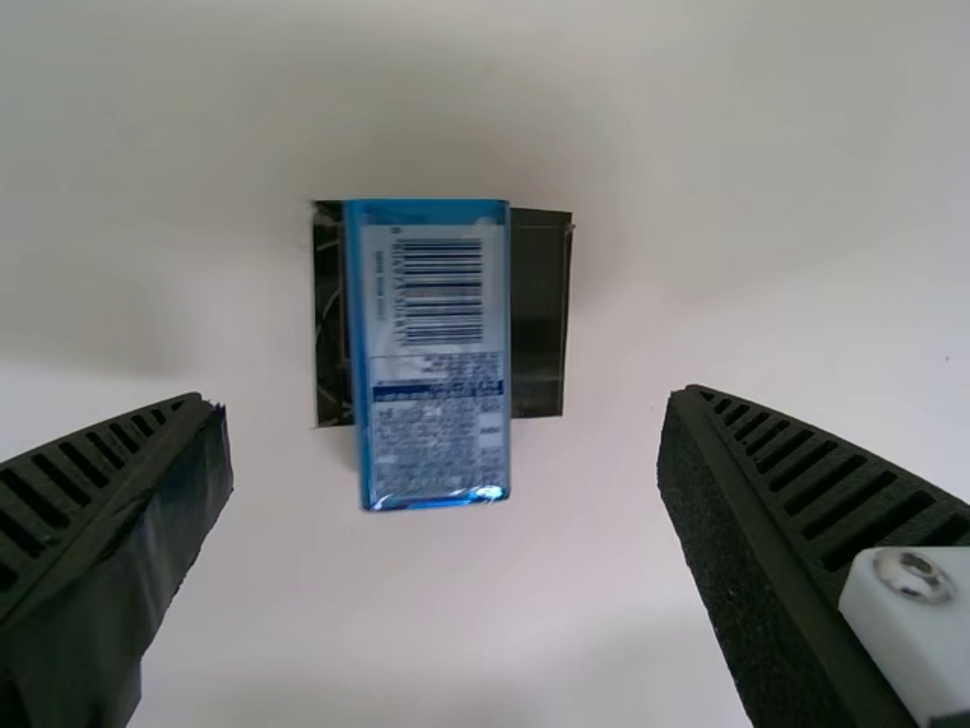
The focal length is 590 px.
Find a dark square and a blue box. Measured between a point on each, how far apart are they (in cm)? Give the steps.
Dark square: pixel (541, 319), depth ≈ 16.8 cm
Blue box: pixel (435, 372), depth ≈ 14.3 cm
Difference across the image ≈ 3.1 cm
Depth difference = 16.8 − 14.3 = 2.5 cm
Distance = √(difference across the image² + depth difference²) = √(3.1² + 2.5²) = 4.0 cm
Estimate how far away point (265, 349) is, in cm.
15.6
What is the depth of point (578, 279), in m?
0.17
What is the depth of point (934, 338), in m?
0.20
